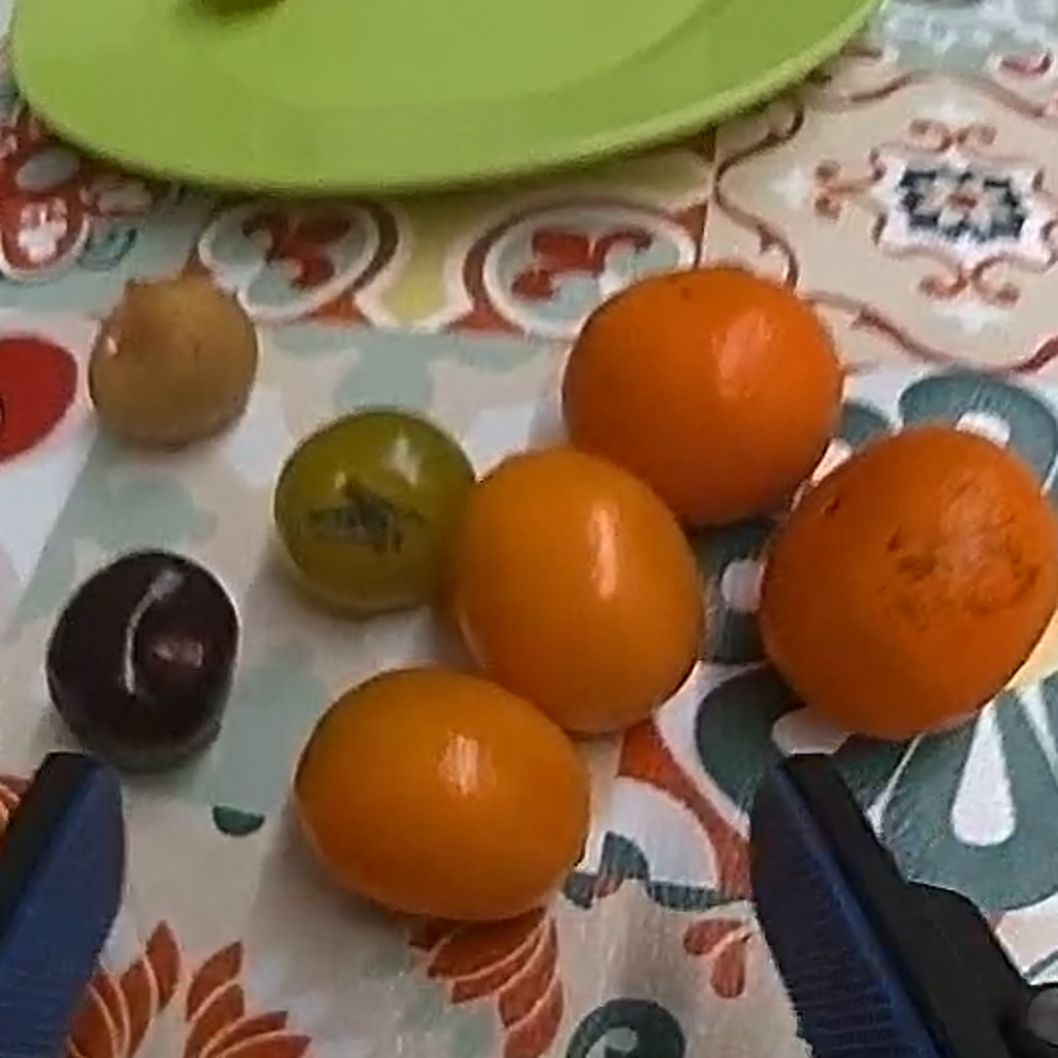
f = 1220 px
Imagine the robot picked up the green plate at (455, 40) and placed it at the green tomato at (368, 495). Would it have moved the object closer to the camera or farther from the camera?
Answer:
closer
In the picture, would the tan fruit at (171, 370) be moved right or left to get to the green plate at (455, 40)?
Answer:
right
From the camera's view, to reach the green tomato at (368, 495), which way must the orange at (576, 594) travel horizontally?
Answer:
left
In screen terms, is the tan fruit at (171, 370) up or down from the orange at (576, 594)?
Answer:
up
With the green plate at (455, 40) as the reference, is the green tomato at (368, 495) down or up on screen?
Answer:
down
